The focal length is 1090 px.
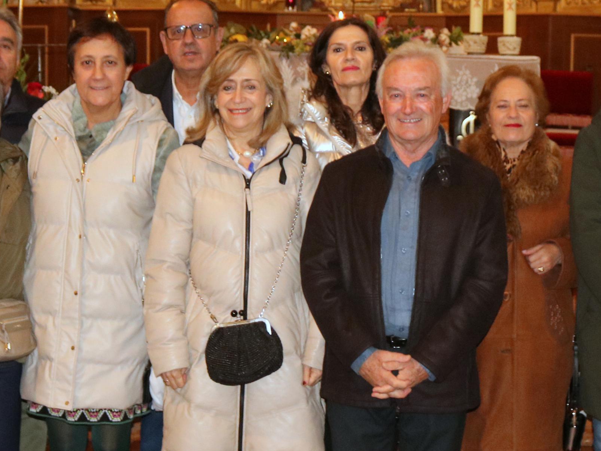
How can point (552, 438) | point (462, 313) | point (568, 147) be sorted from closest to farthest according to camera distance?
1. point (462, 313)
2. point (552, 438)
3. point (568, 147)

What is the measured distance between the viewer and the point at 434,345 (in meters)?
2.70

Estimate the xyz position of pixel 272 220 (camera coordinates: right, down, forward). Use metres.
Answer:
(-0.07, -0.01, 2.82)

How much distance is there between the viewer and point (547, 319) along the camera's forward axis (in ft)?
10.3

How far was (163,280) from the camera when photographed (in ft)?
9.17

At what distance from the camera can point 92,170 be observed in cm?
291

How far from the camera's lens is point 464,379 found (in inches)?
109

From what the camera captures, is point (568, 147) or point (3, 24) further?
point (568, 147)

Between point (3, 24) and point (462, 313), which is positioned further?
point (3, 24)

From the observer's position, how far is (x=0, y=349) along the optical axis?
9.20ft

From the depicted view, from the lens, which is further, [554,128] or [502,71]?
[554,128]

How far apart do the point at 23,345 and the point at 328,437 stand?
842mm

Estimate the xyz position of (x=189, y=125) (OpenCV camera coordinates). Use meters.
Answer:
(-0.36, -0.33, 3.57)

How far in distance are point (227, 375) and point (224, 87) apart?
2.42 ft

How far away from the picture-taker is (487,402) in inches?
124

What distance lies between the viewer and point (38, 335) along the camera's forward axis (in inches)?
115

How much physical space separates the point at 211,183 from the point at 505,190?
0.86 meters

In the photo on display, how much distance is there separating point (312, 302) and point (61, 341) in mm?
672

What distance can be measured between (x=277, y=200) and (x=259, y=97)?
270 millimetres

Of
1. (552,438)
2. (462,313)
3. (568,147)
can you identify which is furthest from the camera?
(568,147)

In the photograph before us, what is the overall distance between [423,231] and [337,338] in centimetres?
34

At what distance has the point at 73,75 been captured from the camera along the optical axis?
298cm

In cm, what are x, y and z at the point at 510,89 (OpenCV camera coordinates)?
(60, -39, 309)
